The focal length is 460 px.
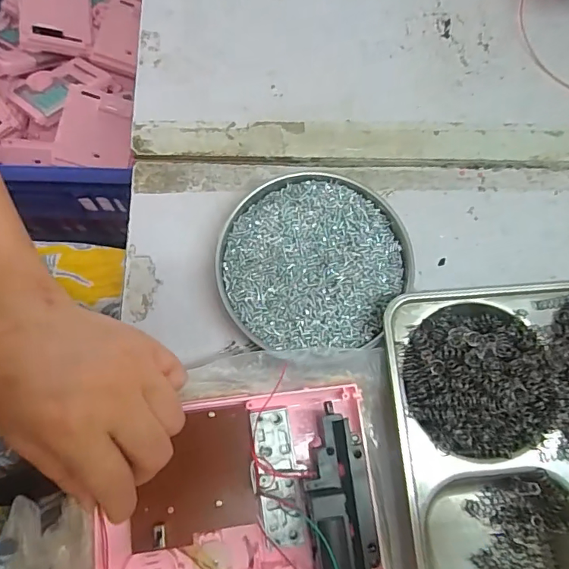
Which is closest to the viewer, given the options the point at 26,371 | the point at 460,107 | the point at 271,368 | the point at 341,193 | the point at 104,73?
the point at 26,371

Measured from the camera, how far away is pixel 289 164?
361 millimetres

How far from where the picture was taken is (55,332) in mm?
245

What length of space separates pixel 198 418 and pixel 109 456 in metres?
0.067

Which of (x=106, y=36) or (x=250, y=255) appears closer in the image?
(x=250, y=255)

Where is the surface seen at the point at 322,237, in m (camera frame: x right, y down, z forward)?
(0.027, -0.033, 0.330)

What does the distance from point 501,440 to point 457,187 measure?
19.2cm

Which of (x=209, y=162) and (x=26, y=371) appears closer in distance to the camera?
(x=26, y=371)

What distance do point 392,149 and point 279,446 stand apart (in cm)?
23.6

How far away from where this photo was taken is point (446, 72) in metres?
0.382

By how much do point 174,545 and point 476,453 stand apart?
7.39 inches

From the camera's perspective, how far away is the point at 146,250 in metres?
0.344

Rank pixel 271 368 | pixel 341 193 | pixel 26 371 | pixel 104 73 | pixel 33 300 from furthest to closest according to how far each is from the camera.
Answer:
pixel 104 73, pixel 341 193, pixel 271 368, pixel 33 300, pixel 26 371

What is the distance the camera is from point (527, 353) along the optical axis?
28.7 cm

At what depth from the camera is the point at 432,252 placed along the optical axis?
1.162ft

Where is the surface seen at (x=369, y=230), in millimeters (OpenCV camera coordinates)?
(61, -39, 334)

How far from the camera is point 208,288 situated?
0.338 meters

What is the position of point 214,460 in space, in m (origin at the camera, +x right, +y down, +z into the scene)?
(-0.042, 0.107, 0.279)

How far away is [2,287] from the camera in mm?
247

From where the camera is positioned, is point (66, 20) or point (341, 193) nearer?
point (341, 193)

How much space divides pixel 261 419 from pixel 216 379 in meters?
0.038

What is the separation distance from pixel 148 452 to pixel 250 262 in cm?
14.1

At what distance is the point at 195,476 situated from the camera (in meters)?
0.276
